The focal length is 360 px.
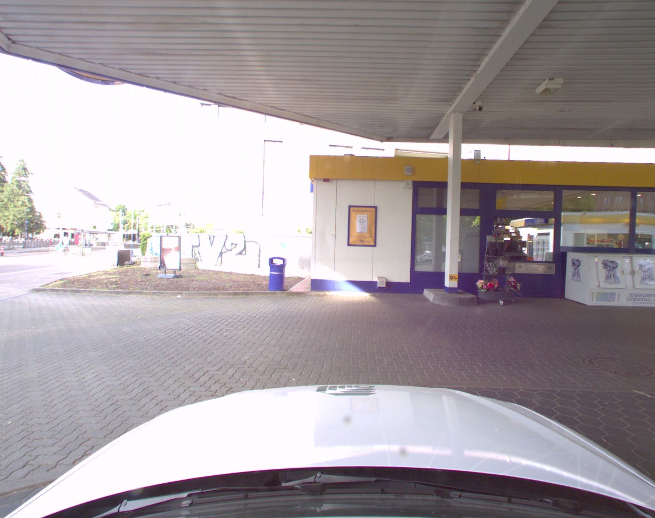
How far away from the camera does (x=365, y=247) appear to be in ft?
30.6

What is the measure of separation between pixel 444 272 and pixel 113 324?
24.6 feet

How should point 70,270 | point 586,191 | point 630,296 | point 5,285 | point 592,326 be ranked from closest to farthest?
point 592,326 < point 630,296 < point 586,191 < point 5,285 < point 70,270

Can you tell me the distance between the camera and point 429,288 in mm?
9156

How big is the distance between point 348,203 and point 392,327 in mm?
4092

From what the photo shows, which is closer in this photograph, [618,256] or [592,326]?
[592,326]

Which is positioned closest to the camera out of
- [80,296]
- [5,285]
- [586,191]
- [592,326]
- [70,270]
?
[592,326]

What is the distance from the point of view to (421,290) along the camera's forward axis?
30.3ft

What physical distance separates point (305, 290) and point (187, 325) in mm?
3518

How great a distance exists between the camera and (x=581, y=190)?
29.8ft

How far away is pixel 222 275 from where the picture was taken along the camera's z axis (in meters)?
15.0

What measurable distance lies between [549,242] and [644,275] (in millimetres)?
2084

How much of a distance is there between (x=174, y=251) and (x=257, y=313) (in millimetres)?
7289

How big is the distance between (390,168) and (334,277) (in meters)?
3.14

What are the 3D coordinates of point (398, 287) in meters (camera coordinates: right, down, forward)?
(1.89, 0.72, 9.31)

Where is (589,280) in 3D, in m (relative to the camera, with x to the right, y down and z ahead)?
(6.10, 0.49, 8.06)

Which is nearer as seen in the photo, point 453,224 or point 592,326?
point 592,326

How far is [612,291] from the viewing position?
8010mm

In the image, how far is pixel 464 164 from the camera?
354 inches

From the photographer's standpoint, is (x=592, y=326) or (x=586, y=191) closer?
(x=592, y=326)

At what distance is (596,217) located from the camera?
13656 millimetres

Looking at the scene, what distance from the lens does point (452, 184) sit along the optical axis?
26.9ft

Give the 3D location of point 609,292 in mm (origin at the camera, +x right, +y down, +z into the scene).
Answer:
(6546, 765, 8004)
